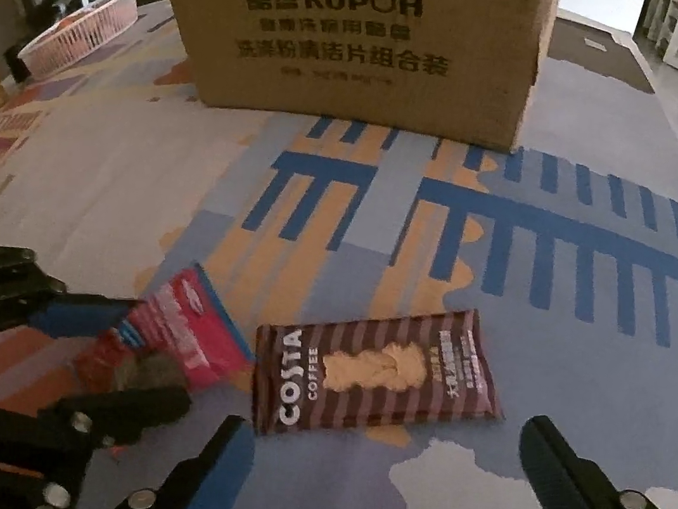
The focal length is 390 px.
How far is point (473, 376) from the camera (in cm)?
14.3
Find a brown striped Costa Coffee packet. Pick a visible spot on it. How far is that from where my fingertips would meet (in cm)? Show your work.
Where the fingertips would meet: pixel (390, 417), depth ≈ 12.9 cm
Brown striped Costa Coffee packet: pixel (376, 378), depth ≈ 14.2 cm
Forward = object depth − fingertip depth = 14.2 − 12.9 = 1.3 cm
Right of the fingertips ≈ -0.5 cm
Down from the fingertips ≈ -1.2 cm
Distance = √(forward² + right² + down²) = √(1.3² + (-0.5)² + (-1.2)²) = 1.8 cm
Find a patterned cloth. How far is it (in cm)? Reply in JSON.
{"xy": [445, 508], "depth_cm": 12.8}
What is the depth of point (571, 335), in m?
0.160
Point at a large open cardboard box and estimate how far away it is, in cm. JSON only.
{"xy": [369, 26], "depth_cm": 16.5}
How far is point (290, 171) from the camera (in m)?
0.210
